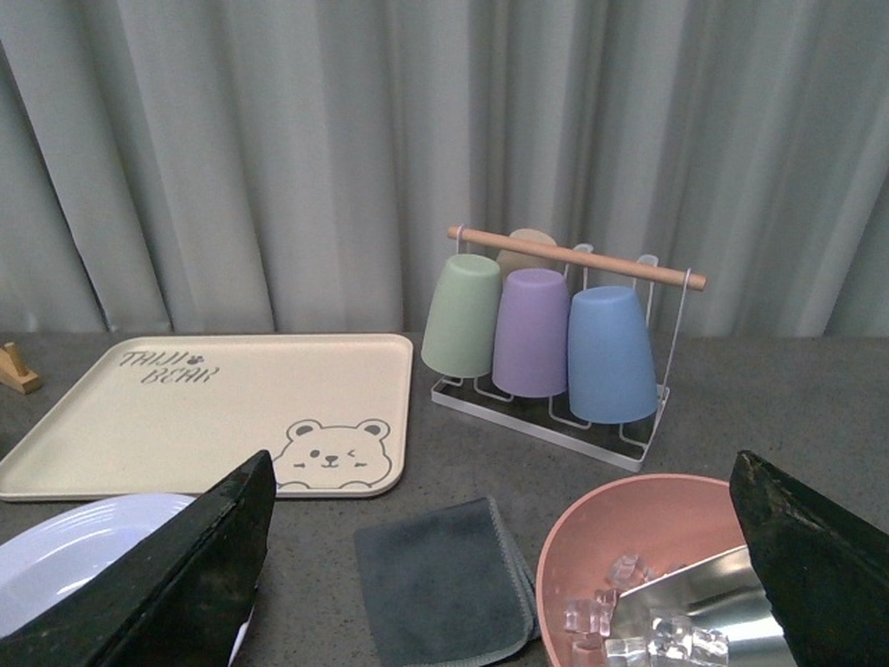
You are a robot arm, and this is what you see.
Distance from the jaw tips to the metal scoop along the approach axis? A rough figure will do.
About 142 millimetres
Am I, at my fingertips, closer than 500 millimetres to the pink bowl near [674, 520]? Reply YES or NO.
YES
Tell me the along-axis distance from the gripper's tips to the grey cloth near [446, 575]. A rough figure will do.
About 197 millimetres
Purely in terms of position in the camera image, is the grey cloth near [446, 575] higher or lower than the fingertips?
Lower
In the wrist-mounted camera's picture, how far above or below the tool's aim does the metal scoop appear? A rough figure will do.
Down: 237 millimetres
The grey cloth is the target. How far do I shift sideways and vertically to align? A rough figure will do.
Left: 8 millimetres; down: 295 millimetres
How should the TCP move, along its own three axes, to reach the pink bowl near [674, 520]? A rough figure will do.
Right: 153 millimetres; down: 234 millimetres; forward: 196 millimetres
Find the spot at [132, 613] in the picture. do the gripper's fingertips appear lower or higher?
Higher
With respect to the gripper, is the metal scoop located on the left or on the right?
Right
